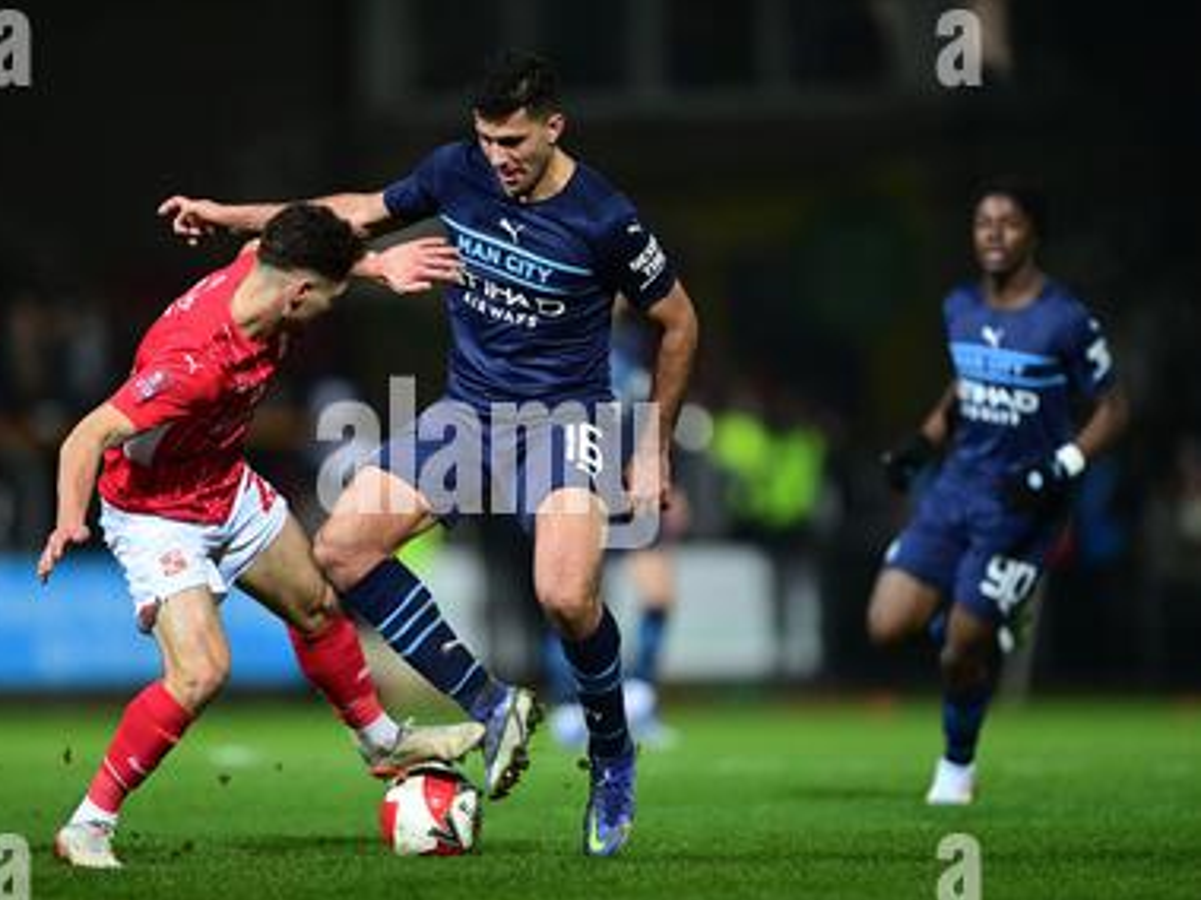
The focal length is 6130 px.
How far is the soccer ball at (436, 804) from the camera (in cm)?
1848.4
